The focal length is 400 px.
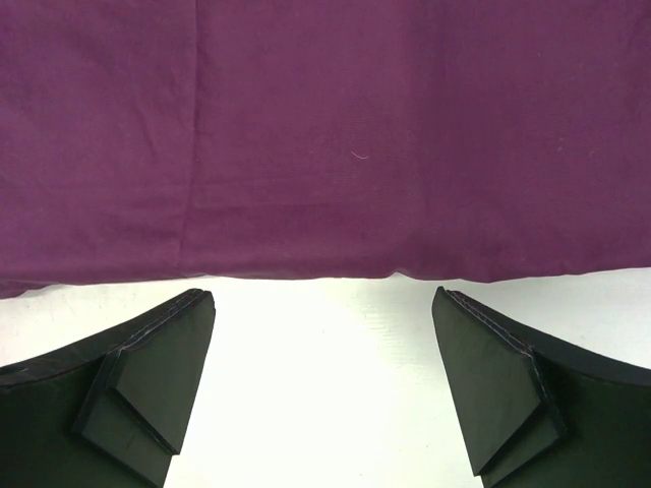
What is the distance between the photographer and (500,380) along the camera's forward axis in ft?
0.309

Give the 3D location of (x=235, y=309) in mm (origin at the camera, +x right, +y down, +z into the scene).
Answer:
(-78, 59, 355)

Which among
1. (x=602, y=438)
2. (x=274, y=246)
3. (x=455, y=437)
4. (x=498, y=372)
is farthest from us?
(x=455, y=437)

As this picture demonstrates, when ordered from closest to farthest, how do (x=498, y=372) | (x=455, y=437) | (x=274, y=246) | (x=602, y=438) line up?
(x=602, y=438) < (x=498, y=372) < (x=274, y=246) < (x=455, y=437)

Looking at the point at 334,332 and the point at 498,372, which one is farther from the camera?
the point at 334,332

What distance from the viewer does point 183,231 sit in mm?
302

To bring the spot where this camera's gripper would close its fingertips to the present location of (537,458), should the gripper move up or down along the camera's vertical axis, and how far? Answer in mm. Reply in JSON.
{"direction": "down", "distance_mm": 24}

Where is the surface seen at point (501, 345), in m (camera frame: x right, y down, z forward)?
(0.042, 0.024, 0.093)

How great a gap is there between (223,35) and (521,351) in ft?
1.090

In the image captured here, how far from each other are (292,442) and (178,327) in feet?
0.927

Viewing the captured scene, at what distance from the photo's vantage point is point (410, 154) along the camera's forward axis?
28.3cm

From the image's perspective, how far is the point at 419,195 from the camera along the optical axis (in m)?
0.282

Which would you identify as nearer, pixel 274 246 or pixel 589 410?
pixel 589 410

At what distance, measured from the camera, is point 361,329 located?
13.40 inches

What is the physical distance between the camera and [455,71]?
0.316 meters

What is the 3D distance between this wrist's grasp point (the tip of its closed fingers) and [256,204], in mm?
165

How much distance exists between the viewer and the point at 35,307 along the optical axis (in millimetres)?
385

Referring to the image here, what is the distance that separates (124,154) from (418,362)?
0.292 m

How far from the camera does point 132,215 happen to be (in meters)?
0.307

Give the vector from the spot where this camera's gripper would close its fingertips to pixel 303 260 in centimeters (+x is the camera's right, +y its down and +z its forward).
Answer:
(-1.1, -0.6, 13.5)

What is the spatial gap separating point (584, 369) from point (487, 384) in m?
0.033

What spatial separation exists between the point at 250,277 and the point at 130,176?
4.84 inches

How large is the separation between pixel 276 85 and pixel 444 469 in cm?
34.5

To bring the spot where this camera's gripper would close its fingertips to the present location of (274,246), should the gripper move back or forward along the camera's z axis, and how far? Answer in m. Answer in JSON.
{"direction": "forward", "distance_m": 0.138}

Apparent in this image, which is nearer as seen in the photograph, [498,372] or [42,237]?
[498,372]

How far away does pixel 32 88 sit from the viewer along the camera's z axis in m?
0.319

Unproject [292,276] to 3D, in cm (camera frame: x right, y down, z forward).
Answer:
(-2.3, 2.5, 29.6)
